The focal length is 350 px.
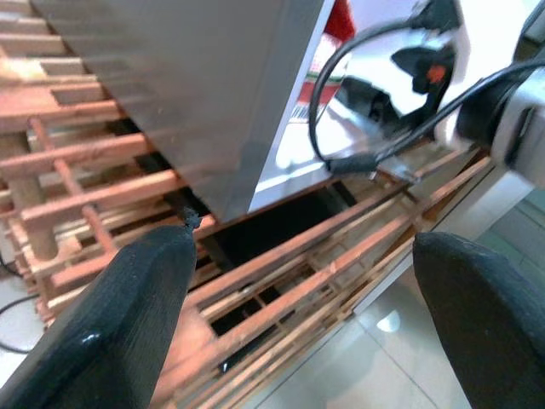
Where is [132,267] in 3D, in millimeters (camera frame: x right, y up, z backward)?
(-28, -12, -68)

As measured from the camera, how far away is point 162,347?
0.256ft

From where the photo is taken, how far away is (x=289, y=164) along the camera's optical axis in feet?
0.78

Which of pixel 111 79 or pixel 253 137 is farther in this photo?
pixel 111 79

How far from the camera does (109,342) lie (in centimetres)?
5.5

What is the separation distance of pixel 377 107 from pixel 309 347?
2.308 ft

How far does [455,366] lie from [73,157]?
22.7 cm

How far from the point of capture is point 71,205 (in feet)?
0.63

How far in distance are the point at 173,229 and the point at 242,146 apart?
0.322ft

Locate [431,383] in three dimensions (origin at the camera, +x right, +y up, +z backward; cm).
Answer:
(40.7, -46.2, -89.6)

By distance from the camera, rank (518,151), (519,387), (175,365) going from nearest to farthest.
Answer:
(519,387), (175,365), (518,151)

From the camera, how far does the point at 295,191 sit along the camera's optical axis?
10.06 inches

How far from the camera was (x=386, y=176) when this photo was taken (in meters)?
0.33

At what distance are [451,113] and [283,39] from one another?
5.66 inches

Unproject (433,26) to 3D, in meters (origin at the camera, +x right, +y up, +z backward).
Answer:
(0.090, 0.101, -0.193)

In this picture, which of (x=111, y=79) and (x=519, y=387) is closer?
(x=519, y=387)

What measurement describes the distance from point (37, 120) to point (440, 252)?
264 mm

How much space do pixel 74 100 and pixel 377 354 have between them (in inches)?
35.22

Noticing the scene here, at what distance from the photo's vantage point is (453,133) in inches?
9.74

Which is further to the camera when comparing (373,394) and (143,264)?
(373,394)

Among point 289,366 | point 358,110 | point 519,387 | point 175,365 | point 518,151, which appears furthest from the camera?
point 289,366

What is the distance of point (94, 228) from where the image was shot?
0.621ft

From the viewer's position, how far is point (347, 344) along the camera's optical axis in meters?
0.89
